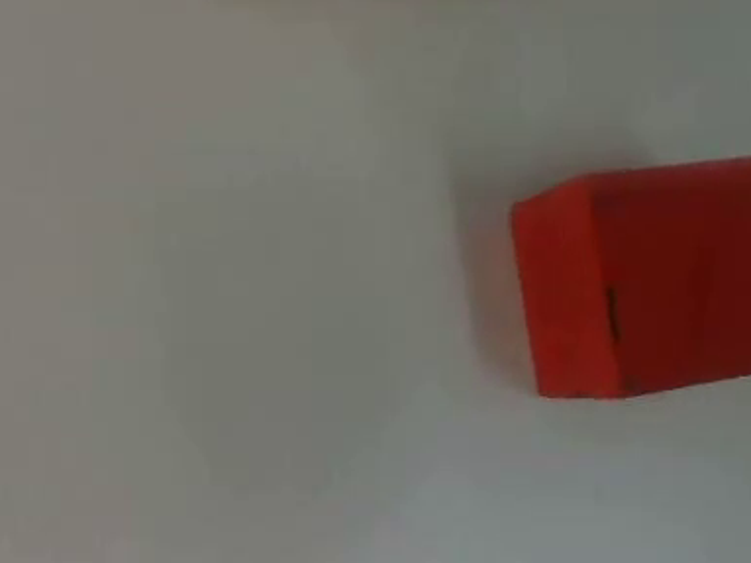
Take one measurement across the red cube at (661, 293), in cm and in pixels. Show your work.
Actual size ≈ 4.7 cm
Edges: (641, 170), (677, 386)
Apparent size = √((677 − 641)² + (386 − 170)²) = 219 px
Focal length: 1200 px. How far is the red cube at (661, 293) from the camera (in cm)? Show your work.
Depth = focal length × actual size / apparent size = 1200 × 4.7 / 219 = 25.8 cm
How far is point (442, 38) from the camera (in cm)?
29.4
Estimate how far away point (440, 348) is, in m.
0.289
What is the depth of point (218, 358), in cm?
27.1
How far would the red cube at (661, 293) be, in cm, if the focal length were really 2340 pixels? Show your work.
Depth = focal length × actual size / apparent size = 2340 × 4.7 / 219 = 50.2 cm
